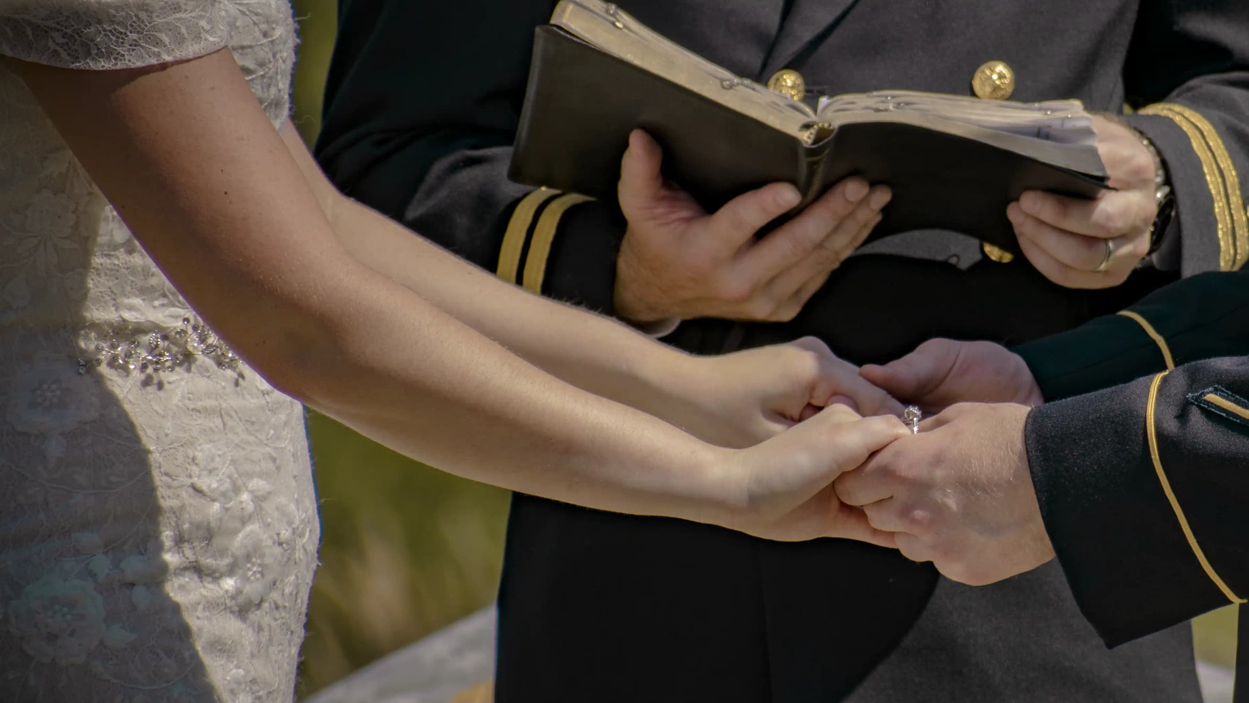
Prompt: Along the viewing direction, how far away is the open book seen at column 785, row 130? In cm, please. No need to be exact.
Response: 176

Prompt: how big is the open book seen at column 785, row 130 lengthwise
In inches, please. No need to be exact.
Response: 15

